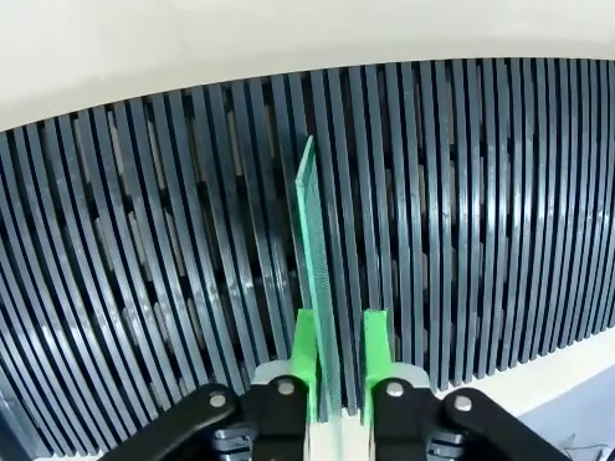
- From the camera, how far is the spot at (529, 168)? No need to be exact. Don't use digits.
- Two hundred three millimetres
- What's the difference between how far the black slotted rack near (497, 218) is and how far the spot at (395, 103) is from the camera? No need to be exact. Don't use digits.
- Thirty millimetres
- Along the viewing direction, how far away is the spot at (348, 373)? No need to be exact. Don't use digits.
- Two hundred twenty-four millimetres
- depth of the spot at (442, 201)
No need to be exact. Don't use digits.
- Two hundred one millimetres
